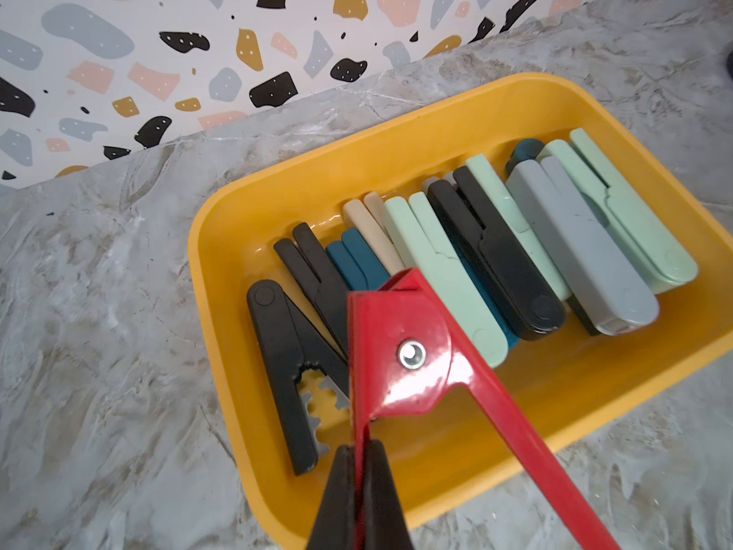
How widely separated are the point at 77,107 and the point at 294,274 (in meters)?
0.28

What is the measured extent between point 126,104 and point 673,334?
52.2 centimetres

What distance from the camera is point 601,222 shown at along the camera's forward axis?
258 mm

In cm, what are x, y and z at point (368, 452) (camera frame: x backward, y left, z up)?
(-8.5, 0.0, -4.7)

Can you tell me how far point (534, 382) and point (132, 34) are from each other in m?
0.45

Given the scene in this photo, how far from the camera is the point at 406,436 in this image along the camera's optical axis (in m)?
0.23

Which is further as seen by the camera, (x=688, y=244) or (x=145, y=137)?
(x=145, y=137)

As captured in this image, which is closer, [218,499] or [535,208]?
[218,499]

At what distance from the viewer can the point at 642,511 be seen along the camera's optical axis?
0.734ft

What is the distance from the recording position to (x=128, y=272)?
11.20 inches

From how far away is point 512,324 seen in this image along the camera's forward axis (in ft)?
0.75

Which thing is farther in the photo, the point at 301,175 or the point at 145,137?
the point at 145,137

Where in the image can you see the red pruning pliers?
(398,353)

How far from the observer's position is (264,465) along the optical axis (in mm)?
177

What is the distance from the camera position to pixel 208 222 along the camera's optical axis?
228mm

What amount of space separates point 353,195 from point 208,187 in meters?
0.16

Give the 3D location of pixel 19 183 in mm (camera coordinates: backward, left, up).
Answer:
(-324, 383, 95)

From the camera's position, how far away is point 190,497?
21.7cm
